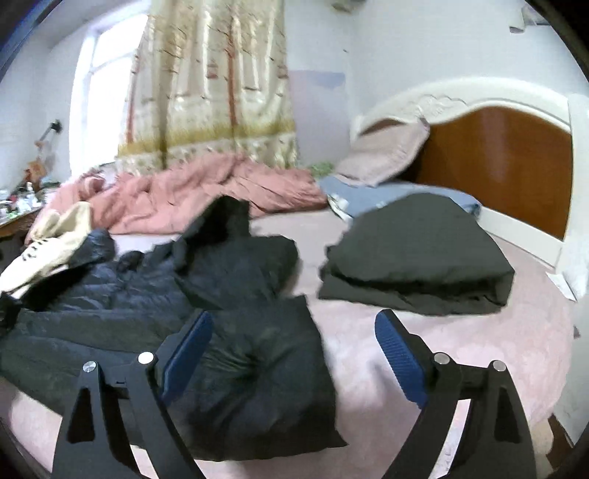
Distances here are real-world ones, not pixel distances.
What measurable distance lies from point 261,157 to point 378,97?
812 millimetres

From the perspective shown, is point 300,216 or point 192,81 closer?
point 300,216

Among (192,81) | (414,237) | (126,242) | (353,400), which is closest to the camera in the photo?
(353,400)

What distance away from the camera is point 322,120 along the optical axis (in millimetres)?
1315

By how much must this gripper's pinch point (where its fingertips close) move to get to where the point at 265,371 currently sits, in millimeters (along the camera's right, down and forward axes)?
(-23, 56, 22)

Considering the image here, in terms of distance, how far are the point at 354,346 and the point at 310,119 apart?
1.44 metres

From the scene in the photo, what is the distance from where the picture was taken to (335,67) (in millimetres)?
1169

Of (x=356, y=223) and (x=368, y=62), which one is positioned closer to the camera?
(x=356, y=223)

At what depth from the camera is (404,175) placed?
0.84 m

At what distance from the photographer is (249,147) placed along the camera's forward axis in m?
1.24

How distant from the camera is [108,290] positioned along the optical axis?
11.35 inches

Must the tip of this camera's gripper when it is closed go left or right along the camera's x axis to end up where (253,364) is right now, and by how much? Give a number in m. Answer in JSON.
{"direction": "left", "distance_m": 0.033}

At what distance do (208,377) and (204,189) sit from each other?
2.376 feet

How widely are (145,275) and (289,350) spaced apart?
324mm

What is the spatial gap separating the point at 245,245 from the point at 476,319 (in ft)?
1.17

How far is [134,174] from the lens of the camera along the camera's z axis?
1068 millimetres

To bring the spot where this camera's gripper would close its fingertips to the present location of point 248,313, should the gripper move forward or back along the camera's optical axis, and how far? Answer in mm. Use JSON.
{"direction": "forward", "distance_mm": 67}

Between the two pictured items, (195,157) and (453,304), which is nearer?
(453,304)

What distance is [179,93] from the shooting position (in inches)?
39.57

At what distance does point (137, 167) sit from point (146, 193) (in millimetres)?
539

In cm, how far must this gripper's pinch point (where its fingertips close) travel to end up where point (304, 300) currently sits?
6.7

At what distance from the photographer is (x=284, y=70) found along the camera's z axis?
43.86 inches

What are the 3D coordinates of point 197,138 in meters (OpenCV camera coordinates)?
(-0.560, -0.641, 1.116)

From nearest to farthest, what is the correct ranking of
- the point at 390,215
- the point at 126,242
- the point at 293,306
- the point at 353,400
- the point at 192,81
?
1. the point at 353,400
2. the point at 293,306
3. the point at 390,215
4. the point at 126,242
5. the point at 192,81

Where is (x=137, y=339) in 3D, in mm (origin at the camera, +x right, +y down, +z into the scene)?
(-143, 83, 158)

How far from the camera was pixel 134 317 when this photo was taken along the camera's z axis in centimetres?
18.1

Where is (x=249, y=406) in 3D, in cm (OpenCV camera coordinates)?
(-3.0, 10.8, 12.5)
